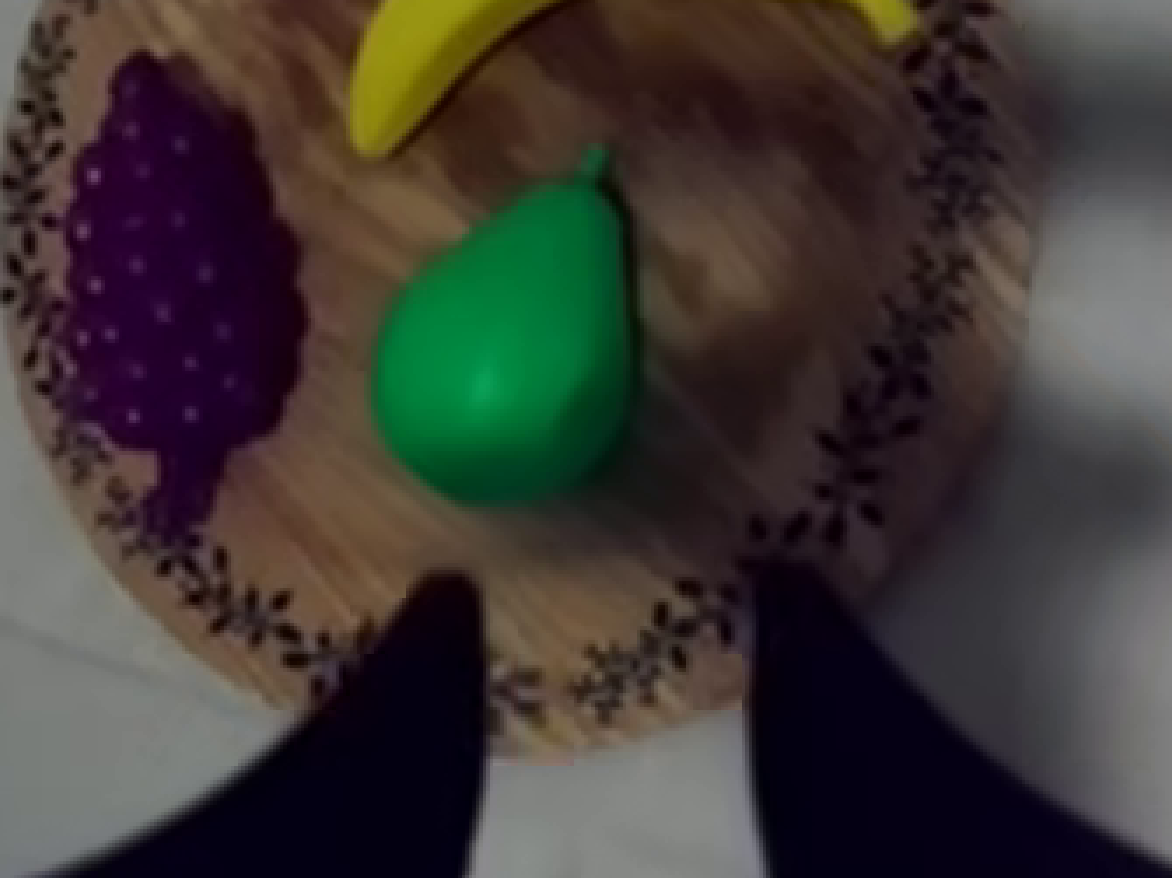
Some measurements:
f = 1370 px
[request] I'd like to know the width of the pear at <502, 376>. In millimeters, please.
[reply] 58 millimetres
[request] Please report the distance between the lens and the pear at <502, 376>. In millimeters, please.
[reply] 295 millimetres
